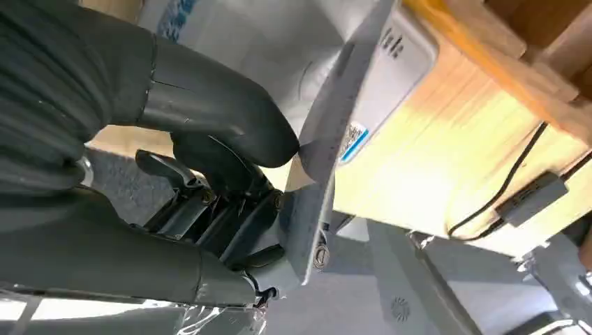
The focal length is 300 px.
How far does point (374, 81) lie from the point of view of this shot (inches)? The camera is 5.9 in from point (374, 81).
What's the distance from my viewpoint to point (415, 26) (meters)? Point (415, 26) sits about 0.139 m away.
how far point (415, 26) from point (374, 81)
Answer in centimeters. It's about 3.0 cm.
